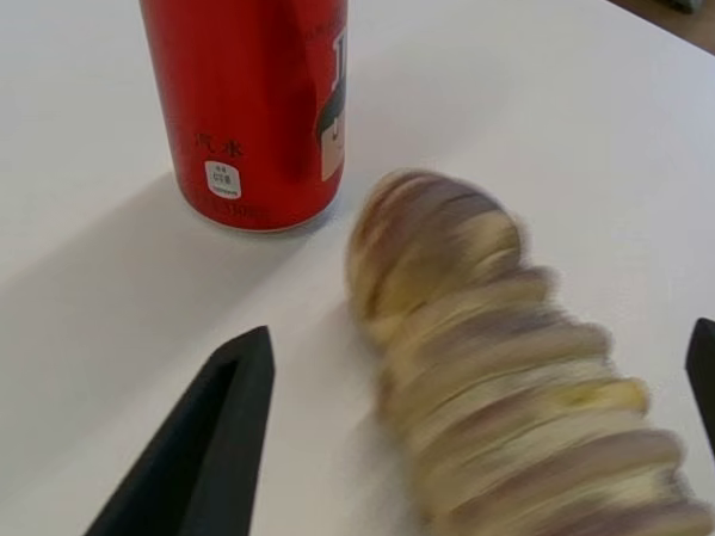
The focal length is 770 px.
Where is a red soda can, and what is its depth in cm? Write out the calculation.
Location: (247, 81)
Edge pixels: (158, 87), (345, 87)
Size in pixels = 345 − 158 = 187 px
Real size ≈ 5.3 cm
Depth = focal length × real size ÷ size in pixels = 770 × 5.3 ÷ 187 = 21.8 cm
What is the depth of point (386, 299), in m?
0.21
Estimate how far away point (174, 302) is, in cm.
23.7
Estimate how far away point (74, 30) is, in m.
0.31
